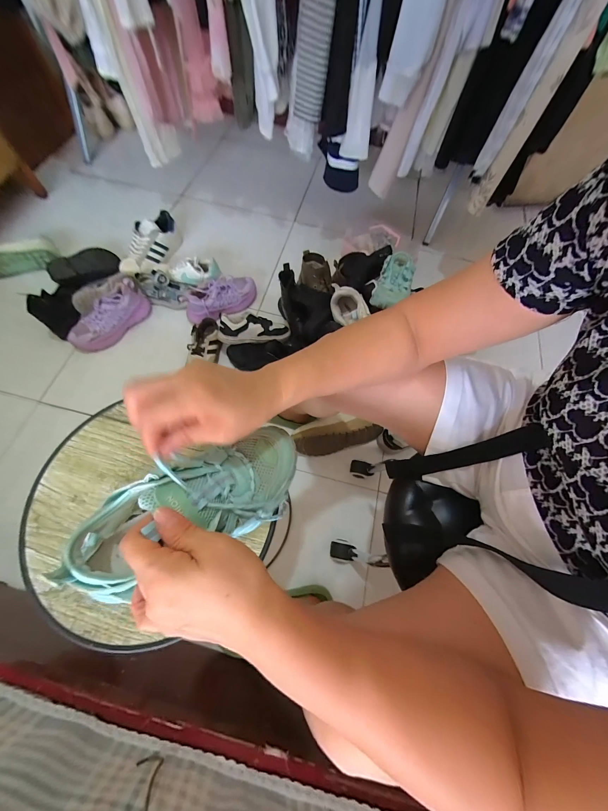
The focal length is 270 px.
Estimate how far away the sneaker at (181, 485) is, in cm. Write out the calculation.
Opposite edges: (48, 578), (293, 441)
Physical span across the line of sight ~ 27.6 cm
Apparent span = sqrt((293 - 48)**2 + (578 - 441)**2) = 281 px
Distance = focal length * physical span / apparent span = 270 * 27.6 / 281 = 26.5 cm
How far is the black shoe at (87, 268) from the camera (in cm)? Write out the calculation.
Opposite edges: (51, 278), (119, 258)
Physical span across the line of sight ~ 24.5 cm
Apparent span = sqrt((119 - 51)**2 + (278 - 258)**2) = 71 px
Distance = focal length * physical span / apparent span = 270 * 24.5 / 71 = 93.2 cm
